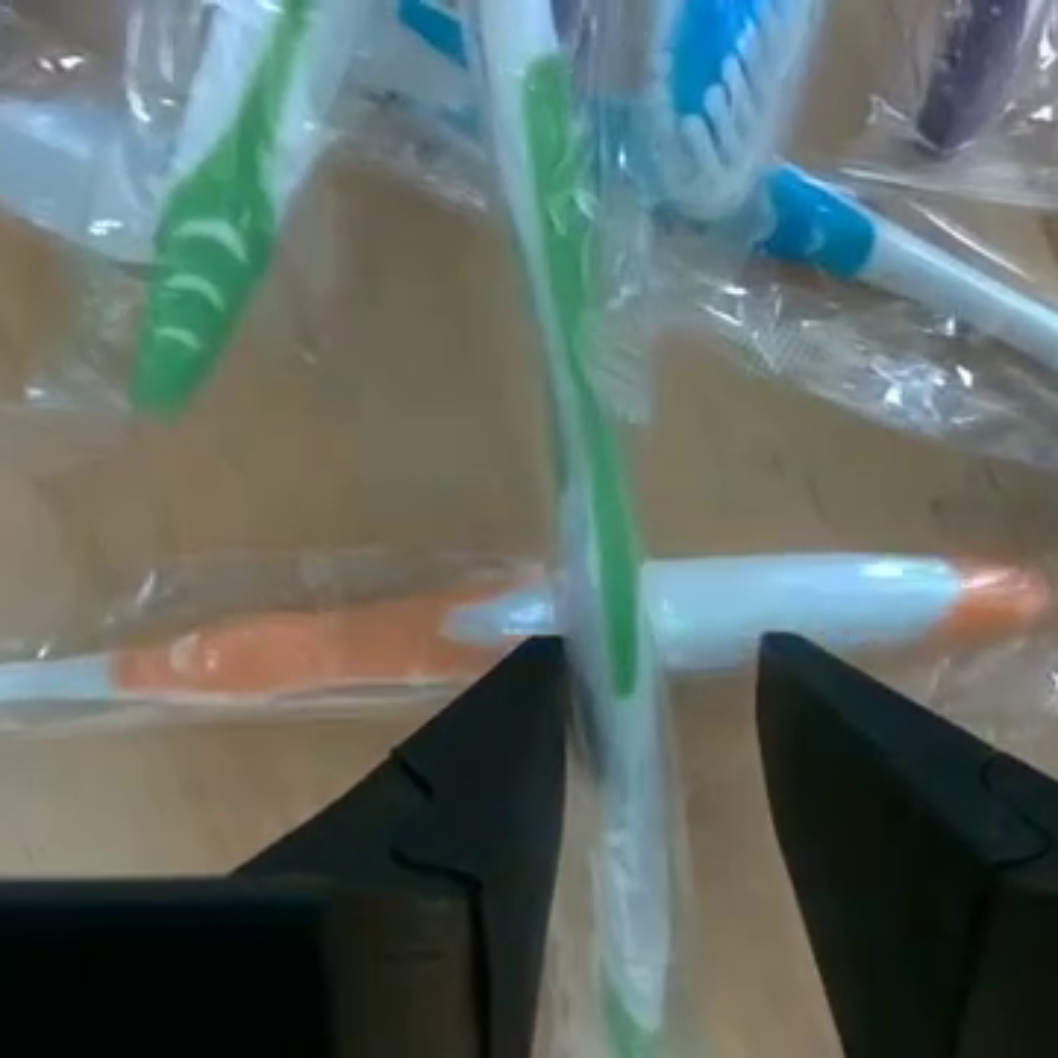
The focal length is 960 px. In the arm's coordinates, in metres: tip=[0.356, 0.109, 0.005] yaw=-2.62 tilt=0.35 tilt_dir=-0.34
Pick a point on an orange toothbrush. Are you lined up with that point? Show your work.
Orange toothbrush: pixel (392, 633)
Going straight down, the gripper lands at: (685, 683)
Error right in the image ≈ -0.036 m
Error up in the image ≈ 0.004 m
Image right, in the arm's axes = (cos(yaw), sin(yaw)) = (cos(-2.62), sin(-2.62)) = (-0.867, -0.498)
Image up, in the arm's axes = (-sin(yaw), cos(yaw)) = (0.498, -0.867)
Move = error right × image right + error up × image up = -0.036 × (-0.867, -0.498) + 0.004 × (0.498, -0.867) = (0.033, 0.014) m
New position = tip + move = (0.356, 0.109) + (0.033, 0.014) = (0.389, 0.123) m
Distance to move = √(0.033² + 0.014²) = 0.036 m
Lined up (within 0.02 m)? 0.036 ≥ 0.02, so no
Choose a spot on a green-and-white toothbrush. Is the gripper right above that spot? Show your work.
Green-and-white toothbrush: pixel (592, 559)
Going straight down, the gripper lands at: (685, 683)
Error right in the image ≈ -0.010 m
Error up in the image ≈ 0.015 m
Image right, in the arm's axes = (cos(yaw), sin(yaw)) = (cos(-2.62), sin(-2.62)) = (-0.867, -0.498)
Image up, in the arm's axes = (-sin(yaw), cos(yaw)) = (0.498, -0.867)
Move = error right × image right + error up × image up = -0.010 × (-0.867, -0.498) + 0.015 × (0.498, -0.867) = (0.016, -0.008) m
New position = tip + move = (0.356, 0.109) + (0.016, -0.008) = (0.372, 0.101) m
Distance to move = √(0.016² + (-0.008)²) = 0.018 m
Lined up (within 0.02 m)? 0.018 < 0.02, so yes
